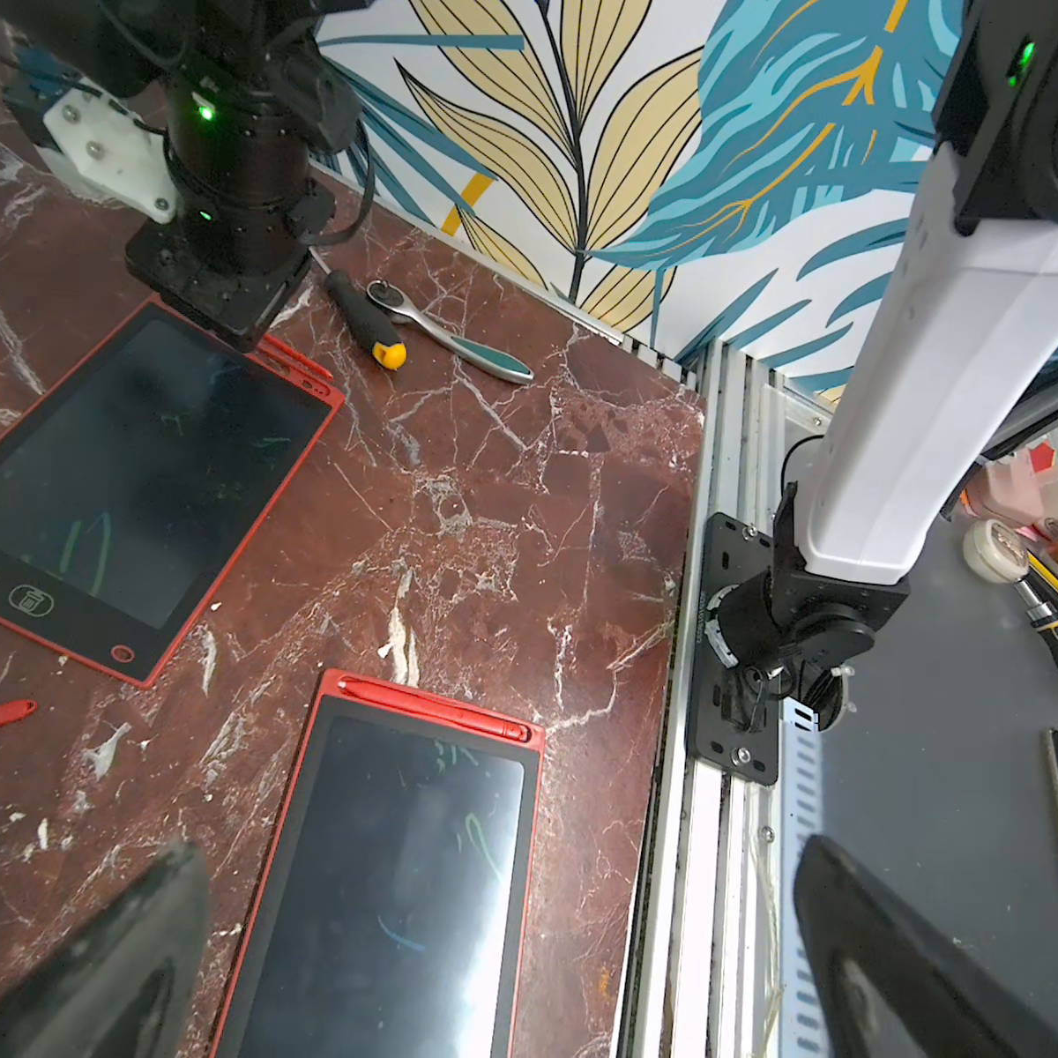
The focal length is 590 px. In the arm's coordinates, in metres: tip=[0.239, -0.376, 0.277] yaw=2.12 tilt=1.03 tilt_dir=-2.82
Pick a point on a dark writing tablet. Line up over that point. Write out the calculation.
Dark writing tablet: at (93, 526)
Where the gripper would land: (321, 881)
Offset right in the picture ≈ -0.150 m
Offset up in the picture ≈ 0.163 m
Picture right, in the arm's axes = (cos(yaw), sin(yaw)) = (cos(2.12), sin(2.12)) = (-0.522, 0.853)
Picture up, in the arm's axes = (-sin(yaw), cos(yaw)) = (-0.853, -0.522)
Move = offset right × picture right + offset up × picture up = -0.150 × (-0.522, 0.853) + 0.163 × (-0.853, -0.522) = (-0.061, -0.213) m
New position = tip + move = (0.239, -0.376) + (-0.061, -0.213) = (0.178, -0.589) m
Length of the move = √((-0.061)² + (-0.213)²) = 0.222 m
Lined up already (within 0.02 m)? 0.222 ≥ 0.02, so no
